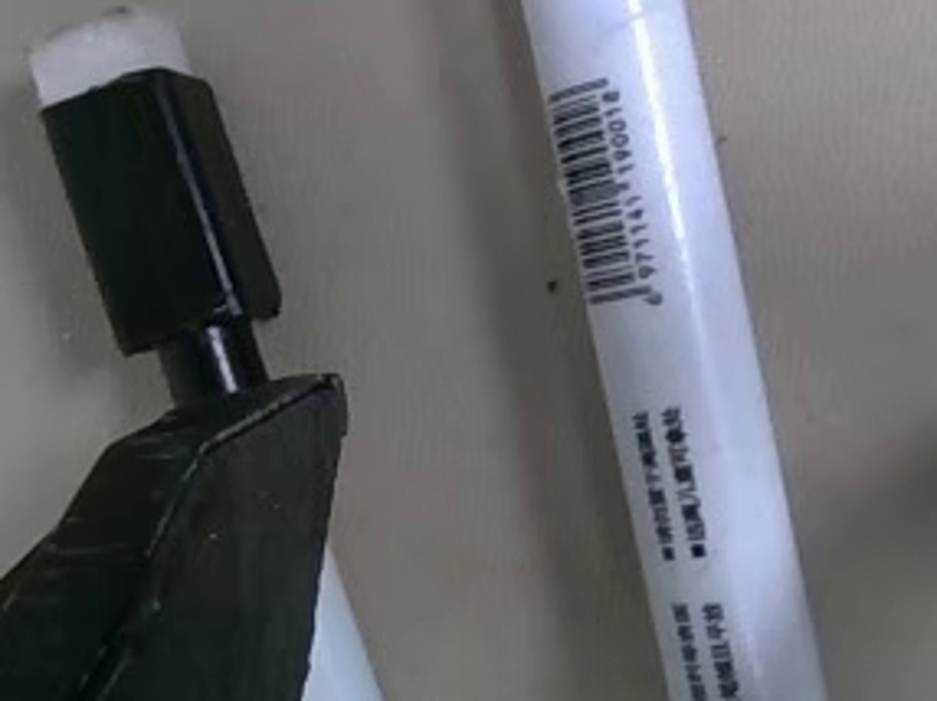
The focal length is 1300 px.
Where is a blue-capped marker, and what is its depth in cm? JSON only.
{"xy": [666, 391], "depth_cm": 10.7}
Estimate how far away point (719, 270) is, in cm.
10.9
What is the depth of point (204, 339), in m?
0.108
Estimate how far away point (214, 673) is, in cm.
7.4
